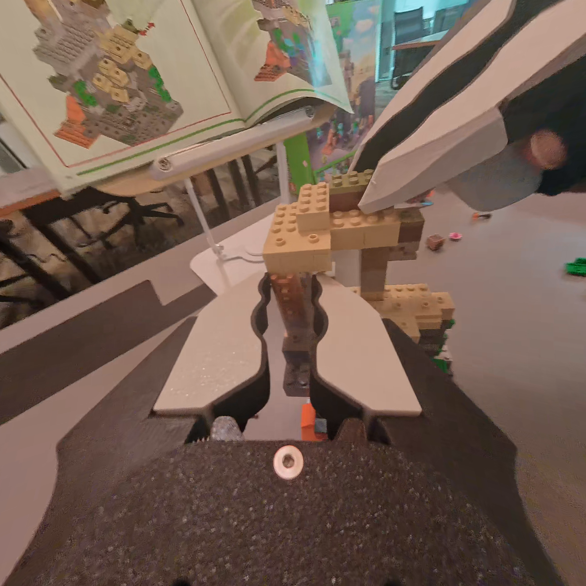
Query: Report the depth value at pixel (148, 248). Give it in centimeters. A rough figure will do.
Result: 194
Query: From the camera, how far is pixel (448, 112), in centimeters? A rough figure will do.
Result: 9
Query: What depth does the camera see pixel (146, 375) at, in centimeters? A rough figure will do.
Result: 7
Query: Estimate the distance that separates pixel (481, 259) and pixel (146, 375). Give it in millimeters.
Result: 383
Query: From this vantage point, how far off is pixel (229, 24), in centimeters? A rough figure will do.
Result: 24
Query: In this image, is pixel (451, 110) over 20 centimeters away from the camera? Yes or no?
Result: no
